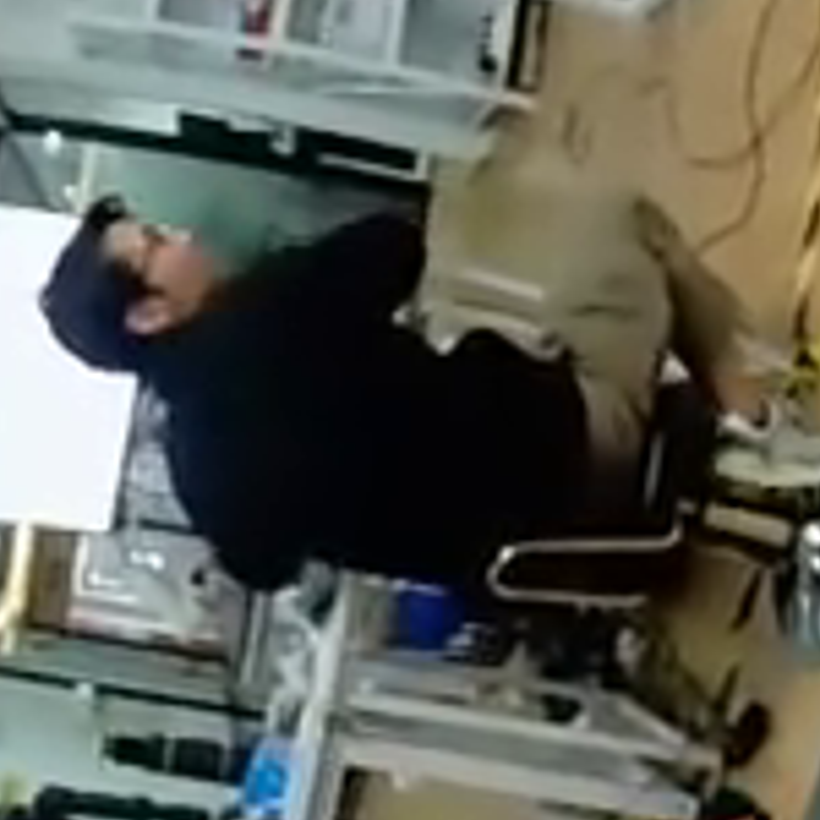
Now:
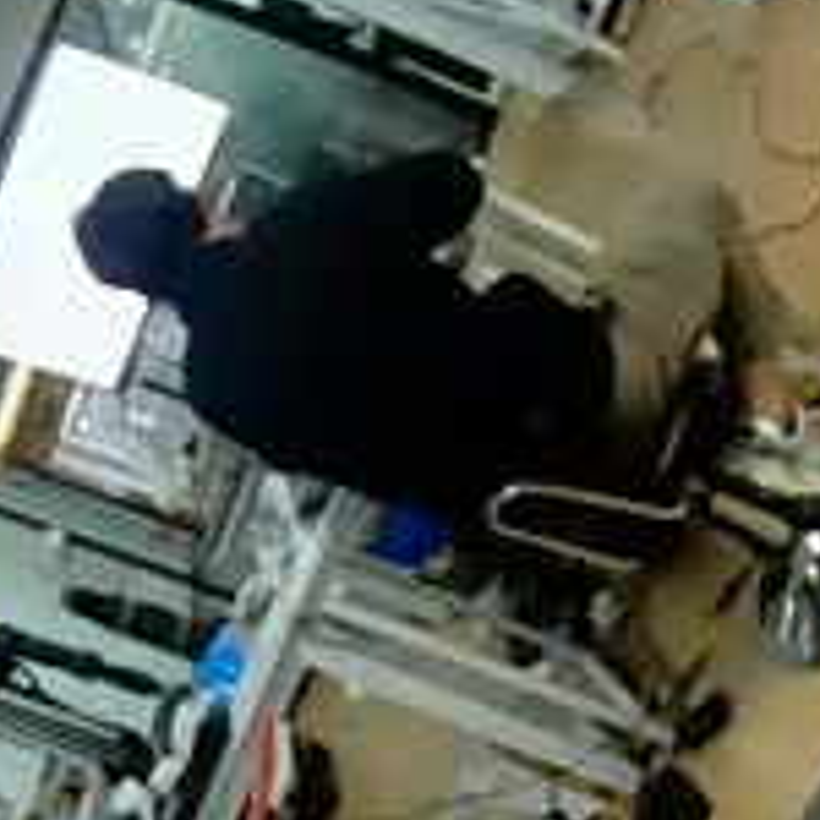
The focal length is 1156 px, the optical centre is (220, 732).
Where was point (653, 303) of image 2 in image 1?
[609, 339]
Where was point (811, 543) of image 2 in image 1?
[811, 536]
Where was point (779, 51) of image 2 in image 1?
[680, 63]
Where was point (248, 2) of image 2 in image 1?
[167, 130]
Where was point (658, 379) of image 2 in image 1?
[631, 415]
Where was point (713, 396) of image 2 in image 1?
[687, 416]
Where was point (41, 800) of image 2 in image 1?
out of view
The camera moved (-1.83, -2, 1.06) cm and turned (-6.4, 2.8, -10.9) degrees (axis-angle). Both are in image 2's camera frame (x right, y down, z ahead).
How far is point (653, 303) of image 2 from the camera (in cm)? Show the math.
Match in image 1: (609, 339)
Lens distortion: too large to triangulate
Estimated depth ≈ 140.6 cm
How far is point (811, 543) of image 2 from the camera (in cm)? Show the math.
Match in image 1: (811, 536)
Lens distortion: too large to triangulate
Estimated depth ≈ 159.2 cm
